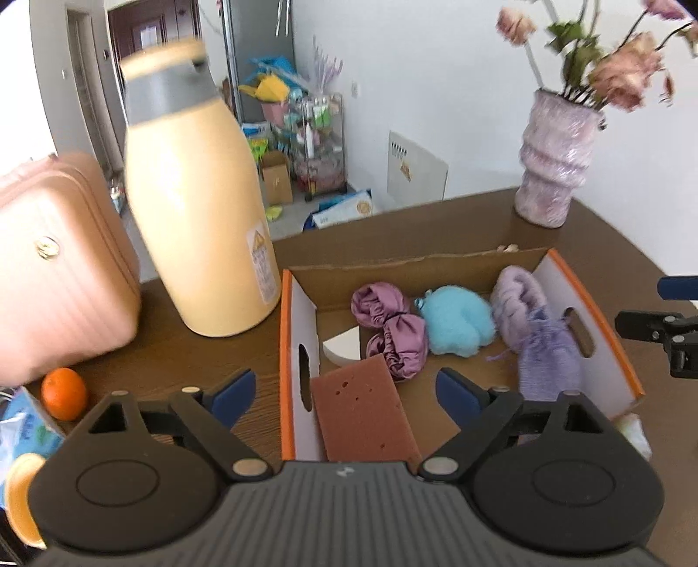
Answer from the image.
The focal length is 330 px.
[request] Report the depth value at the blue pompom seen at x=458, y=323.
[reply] About 32.5 centimetres.
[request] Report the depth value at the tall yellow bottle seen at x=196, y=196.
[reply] About 25.4 centimetres.
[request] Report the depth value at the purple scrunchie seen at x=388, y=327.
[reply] About 31.3 centimetres.
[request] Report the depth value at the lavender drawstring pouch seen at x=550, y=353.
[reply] About 26.6 centimetres.
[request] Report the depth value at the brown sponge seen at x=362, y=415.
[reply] About 25.5 centimetres.
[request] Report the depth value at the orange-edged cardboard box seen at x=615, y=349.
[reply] About 25.0 centimetres.
